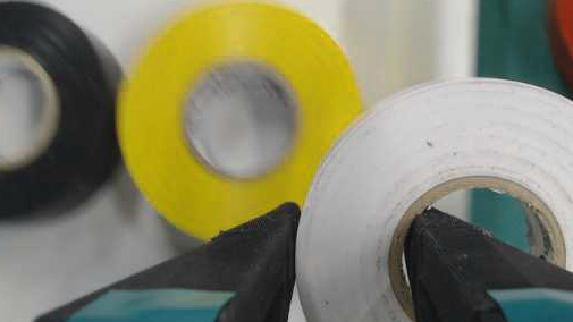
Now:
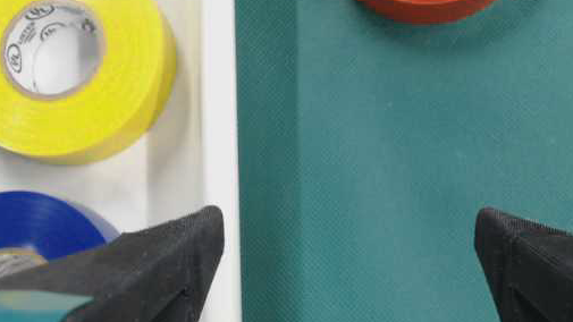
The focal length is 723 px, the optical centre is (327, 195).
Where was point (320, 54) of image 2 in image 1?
hidden
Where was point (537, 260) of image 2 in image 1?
on the gripper
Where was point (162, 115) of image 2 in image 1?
hidden
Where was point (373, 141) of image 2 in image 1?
out of view
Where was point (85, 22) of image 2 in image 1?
[276, 90]
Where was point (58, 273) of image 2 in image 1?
on the gripper
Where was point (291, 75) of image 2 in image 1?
hidden
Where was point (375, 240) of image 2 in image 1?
out of view
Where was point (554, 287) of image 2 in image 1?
on the gripper
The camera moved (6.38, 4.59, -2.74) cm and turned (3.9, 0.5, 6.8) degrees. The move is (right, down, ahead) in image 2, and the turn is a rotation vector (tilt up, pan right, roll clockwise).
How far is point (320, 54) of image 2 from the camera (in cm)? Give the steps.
Same point in image 1: hidden, so can't triangulate
Depth by eye ≈ 25.9 cm
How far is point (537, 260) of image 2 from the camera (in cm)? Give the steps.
Same point in image 1: it moves with the camera, so can't triangulate
Depth by eye ≈ 12.3 cm
